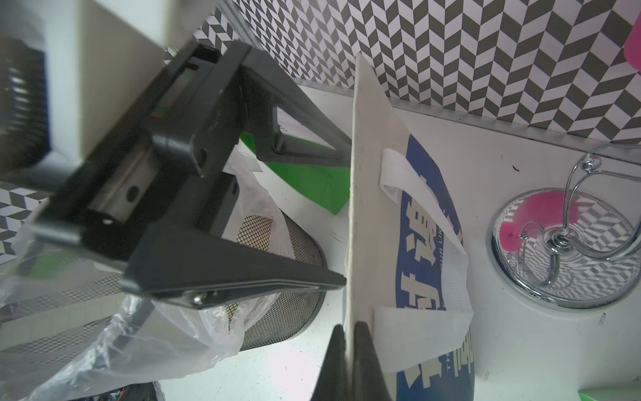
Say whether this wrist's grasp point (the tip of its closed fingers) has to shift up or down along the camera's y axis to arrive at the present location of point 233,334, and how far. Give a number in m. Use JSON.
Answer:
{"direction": "down", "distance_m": 0.042}

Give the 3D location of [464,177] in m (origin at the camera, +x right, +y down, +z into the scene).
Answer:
(0.222, -0.047, 0.374)

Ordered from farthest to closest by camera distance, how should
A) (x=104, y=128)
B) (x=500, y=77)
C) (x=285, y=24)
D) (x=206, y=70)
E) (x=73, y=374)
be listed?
(x=285, y=24) > (x=500, y=77) > (x=73, y=374) > (x=206, y=70) > (x=104, y=128)

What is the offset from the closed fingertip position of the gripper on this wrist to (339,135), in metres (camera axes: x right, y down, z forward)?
(0.000, -0.090, 0.036)

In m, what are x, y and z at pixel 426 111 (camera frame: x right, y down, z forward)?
(0.190, -0.178, 0.449)

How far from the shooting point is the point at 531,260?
0.936 ft

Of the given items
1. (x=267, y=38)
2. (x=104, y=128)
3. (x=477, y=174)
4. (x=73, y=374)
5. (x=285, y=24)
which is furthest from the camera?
(x=267, y=38)

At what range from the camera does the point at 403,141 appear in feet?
0.54

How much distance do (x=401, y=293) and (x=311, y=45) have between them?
1.832 feet

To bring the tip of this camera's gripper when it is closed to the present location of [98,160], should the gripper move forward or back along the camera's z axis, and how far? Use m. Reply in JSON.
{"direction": "back", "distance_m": 0.019}

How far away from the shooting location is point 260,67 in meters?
0.11

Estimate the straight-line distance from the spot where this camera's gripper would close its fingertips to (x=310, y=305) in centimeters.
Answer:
29.4

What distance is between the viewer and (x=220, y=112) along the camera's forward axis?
0.10 m

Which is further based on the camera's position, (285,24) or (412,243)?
(285,24)

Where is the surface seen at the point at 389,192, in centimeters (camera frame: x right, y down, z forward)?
(3.6, -0.8, 13.9)

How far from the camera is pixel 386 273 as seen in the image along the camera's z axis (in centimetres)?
12.2

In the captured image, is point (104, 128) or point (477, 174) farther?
point (477, 174)

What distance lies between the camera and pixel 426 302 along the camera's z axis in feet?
0.54

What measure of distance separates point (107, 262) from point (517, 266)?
0.39 meters

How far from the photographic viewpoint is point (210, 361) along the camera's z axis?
0.573 feet

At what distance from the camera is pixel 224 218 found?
13.0cm

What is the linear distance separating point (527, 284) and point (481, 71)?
282 mm

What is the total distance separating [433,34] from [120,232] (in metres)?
0.42

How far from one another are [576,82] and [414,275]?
32.4 centimetres

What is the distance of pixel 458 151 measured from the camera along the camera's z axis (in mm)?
398

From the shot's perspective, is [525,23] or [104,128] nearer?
[104,128]
